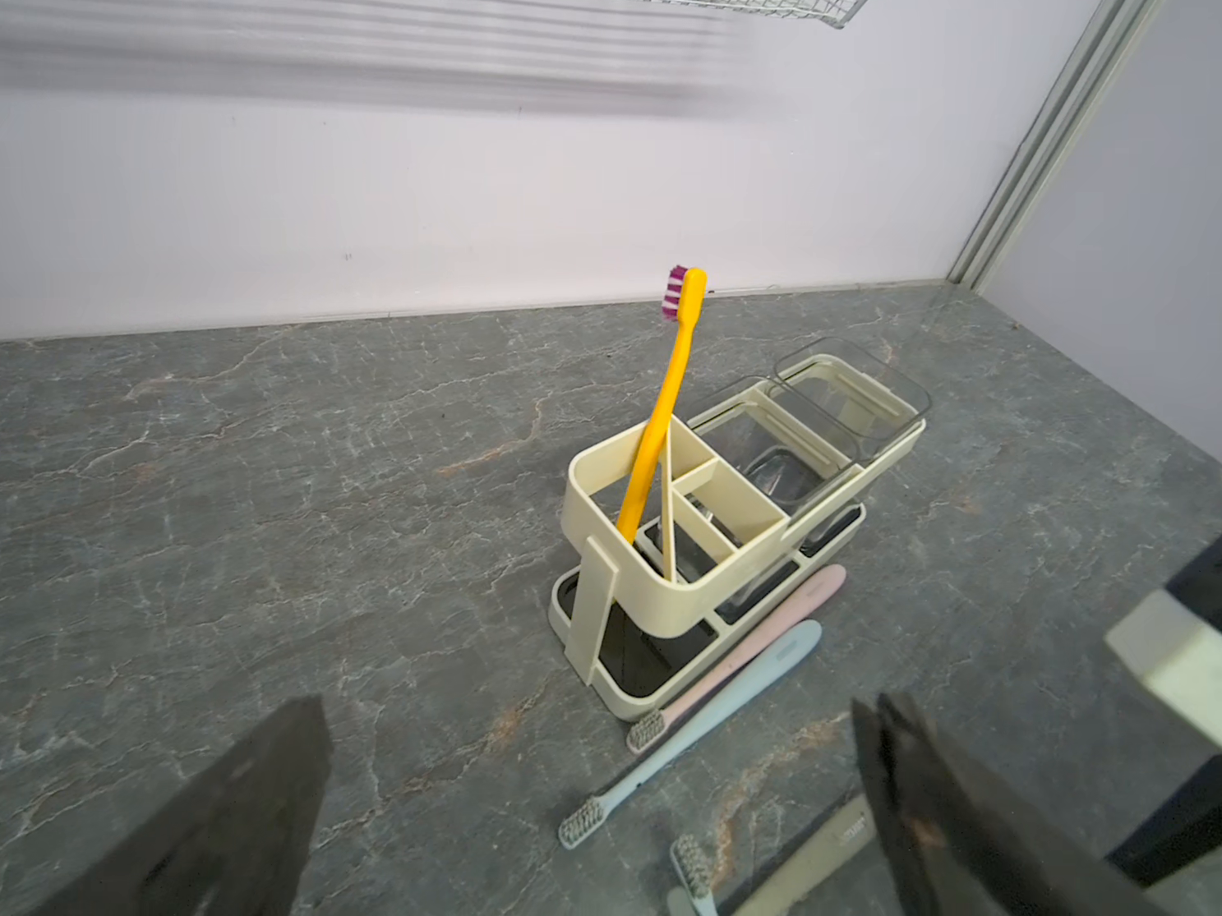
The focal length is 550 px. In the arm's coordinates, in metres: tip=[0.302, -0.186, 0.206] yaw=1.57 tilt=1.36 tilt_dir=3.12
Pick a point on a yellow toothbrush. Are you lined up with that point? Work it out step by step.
Yellow toothbrush: at (688, 281)
Spot straight below the gripper: below the image
Gap right in the image ≈ 0.048 m
Gap up in the image ≈ 0.187 m
Image right, in the arm's axes = (cos(yaw), sin(yaw)) = (cos(1.57), sin(1.57)) = (0.001, 1.000)
Image up, in the arm's axes = (-sin(yaw), cos(yaw)) = (-1.000, 0.001)
Move = gap right × image right + gap up × image up = 0.048 × (0.001, 1.000) + 0.187 × (-1.000, 0.001) = (-0.187, 0.048) m
Goal = tip + move = (0.302, -0.186) + (-0.187, 0.048) = (0.115, -0.138) m
Length of the move = √((-0.187)² + 0.048²) = 0.193 m
Lined up (within 0.02 m)? 0.193 ≥ 0.02, so no
